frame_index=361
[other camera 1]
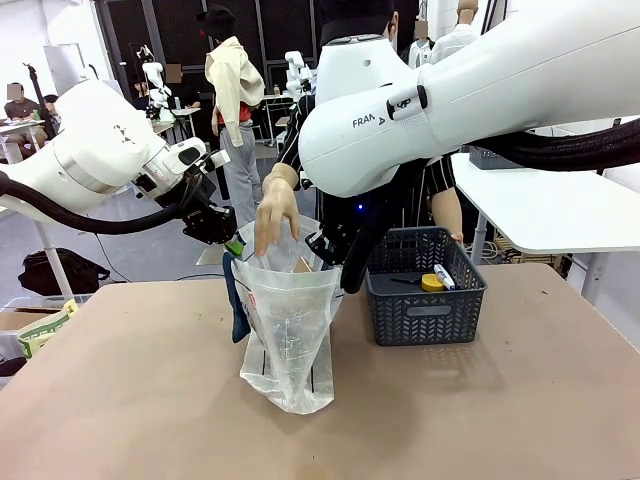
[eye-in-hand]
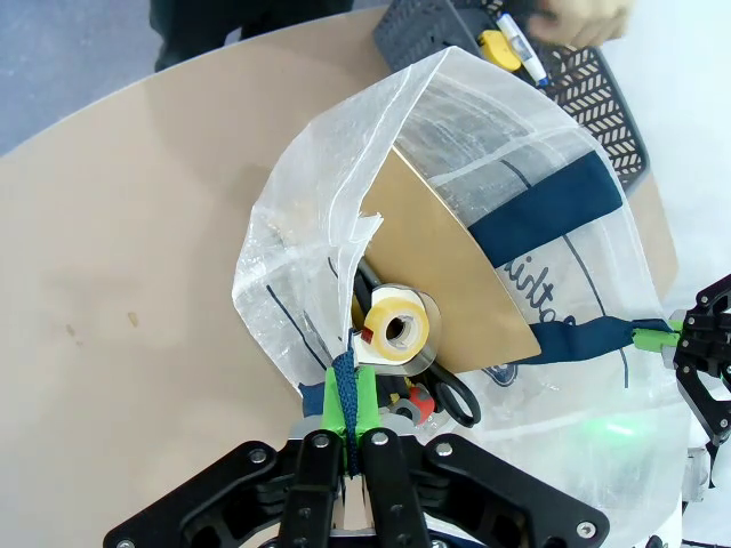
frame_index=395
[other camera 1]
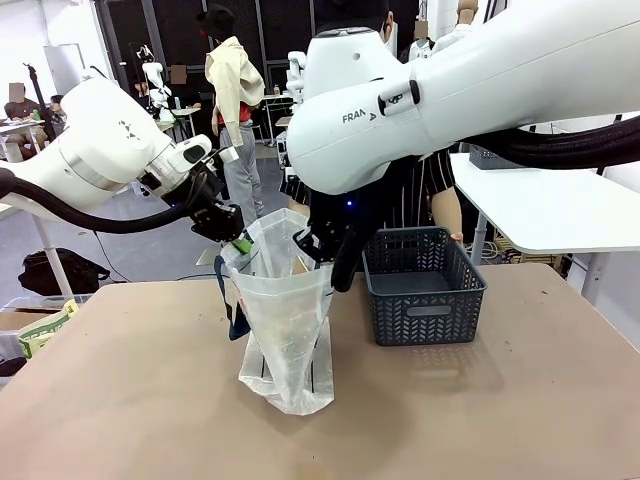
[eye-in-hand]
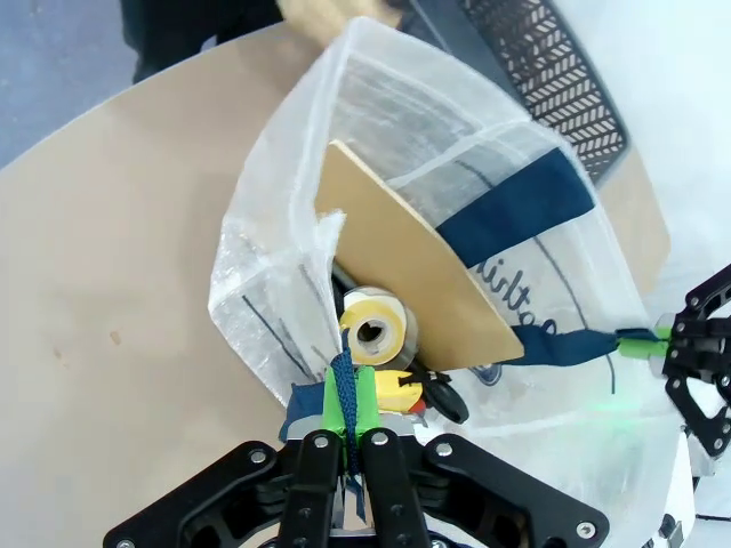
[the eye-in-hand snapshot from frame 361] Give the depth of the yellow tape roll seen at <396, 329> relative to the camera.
0.317 m
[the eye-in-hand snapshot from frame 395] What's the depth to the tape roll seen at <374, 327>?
0.314 m
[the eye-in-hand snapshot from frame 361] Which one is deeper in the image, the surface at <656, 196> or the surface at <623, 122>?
the surface at <656, 196>
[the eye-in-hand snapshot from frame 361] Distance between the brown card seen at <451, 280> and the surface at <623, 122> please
0.278 m
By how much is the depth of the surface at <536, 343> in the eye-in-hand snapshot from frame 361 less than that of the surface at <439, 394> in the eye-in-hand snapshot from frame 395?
0.072 m
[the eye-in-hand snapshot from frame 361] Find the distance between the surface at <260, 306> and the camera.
0.344 m
